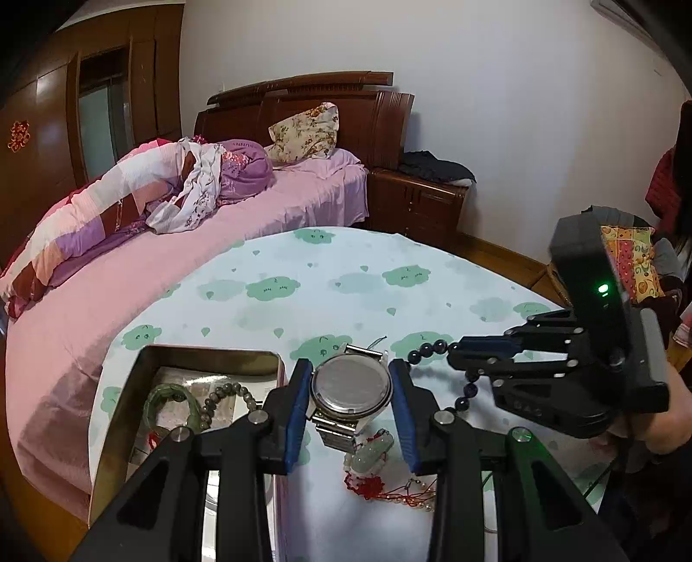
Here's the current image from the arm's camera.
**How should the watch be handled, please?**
Grip it gently to avoid scratches.

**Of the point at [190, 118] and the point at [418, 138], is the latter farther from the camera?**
no

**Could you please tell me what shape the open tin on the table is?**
Rectangular, with rounded corners.

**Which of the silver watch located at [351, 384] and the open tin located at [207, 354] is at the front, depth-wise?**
the silver watch

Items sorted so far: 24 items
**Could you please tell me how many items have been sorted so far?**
24 items

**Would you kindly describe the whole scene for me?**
A gripper with blue pads is at a silver watch above a table covered with a pale, cloud-patterned cloth, where an open tin and beaded jewellery are also lying. Another black gripper with a green light is on the right, near a person's hand. Behind the table are a bed with pink sheets, a dark wooden headboard and a bedside cabinet.

